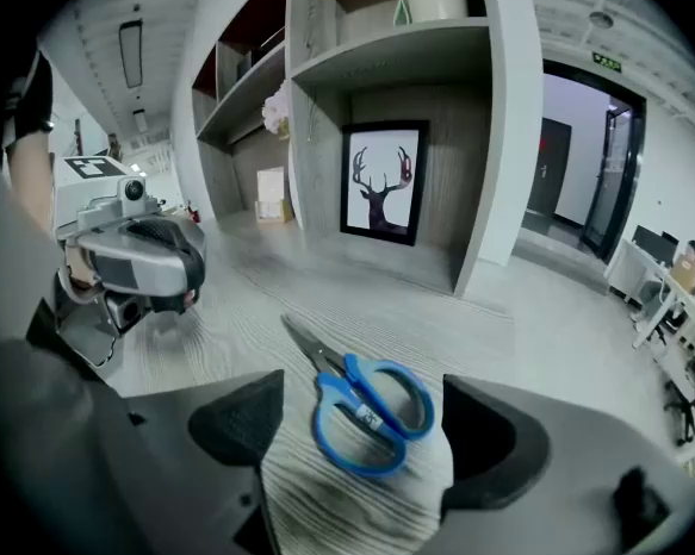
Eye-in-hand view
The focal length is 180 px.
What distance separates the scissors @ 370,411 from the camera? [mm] 90
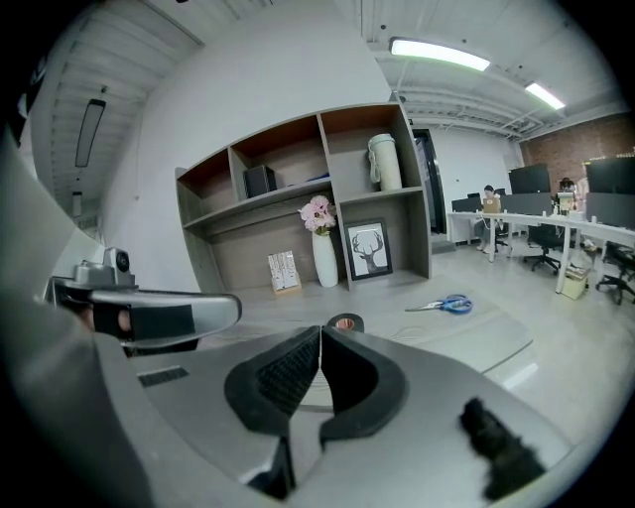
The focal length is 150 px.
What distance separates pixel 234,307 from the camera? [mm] 101
